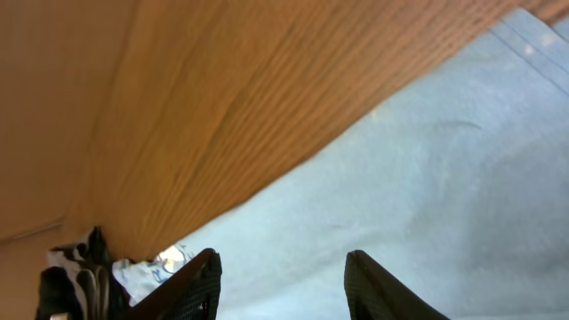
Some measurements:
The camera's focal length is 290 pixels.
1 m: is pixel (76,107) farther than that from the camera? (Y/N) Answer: N.
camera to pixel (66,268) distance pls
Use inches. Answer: ~25.2 in.
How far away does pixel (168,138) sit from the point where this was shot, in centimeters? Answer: ~41.7 cm.
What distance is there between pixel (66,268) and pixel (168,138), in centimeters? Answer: ~47.6 cm.
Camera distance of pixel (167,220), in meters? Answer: ~0.449 m.
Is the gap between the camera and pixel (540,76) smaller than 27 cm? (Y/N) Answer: Y.
